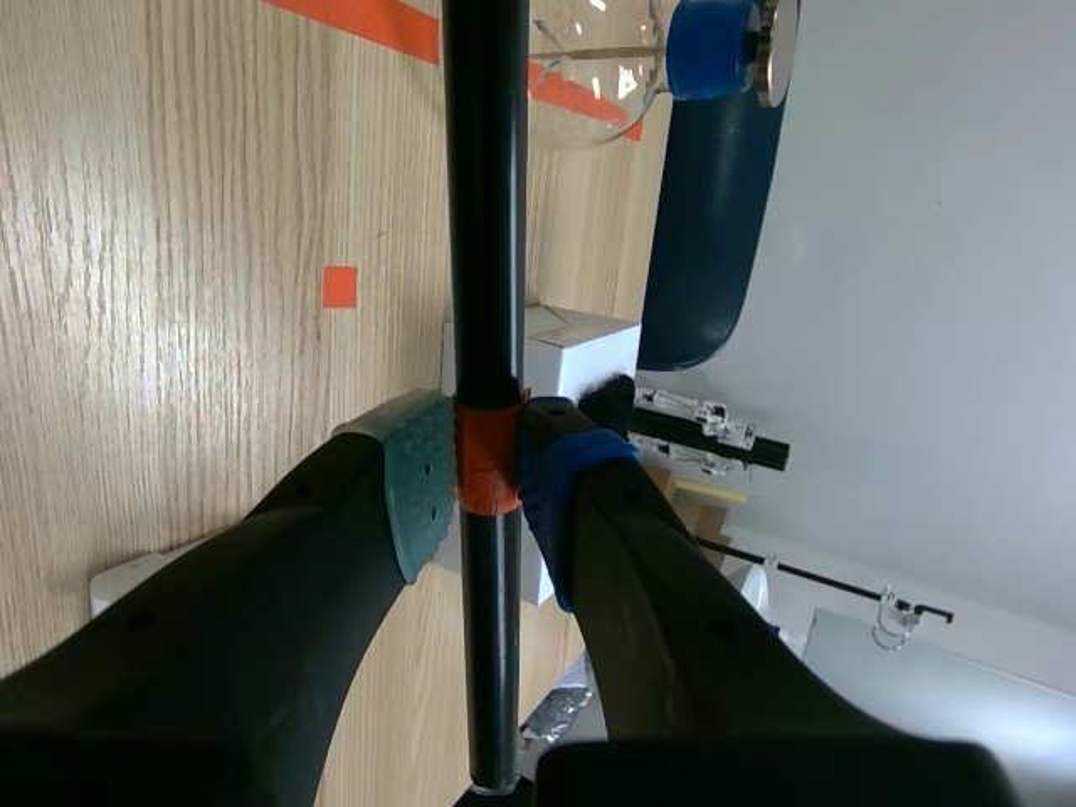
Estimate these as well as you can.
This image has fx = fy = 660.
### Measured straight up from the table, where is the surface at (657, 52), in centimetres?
~10.5 centimeters

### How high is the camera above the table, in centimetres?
~22.4 centimeters

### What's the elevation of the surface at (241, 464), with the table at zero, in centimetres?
~0.0 centimeters

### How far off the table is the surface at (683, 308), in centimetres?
~2.5 centimeters

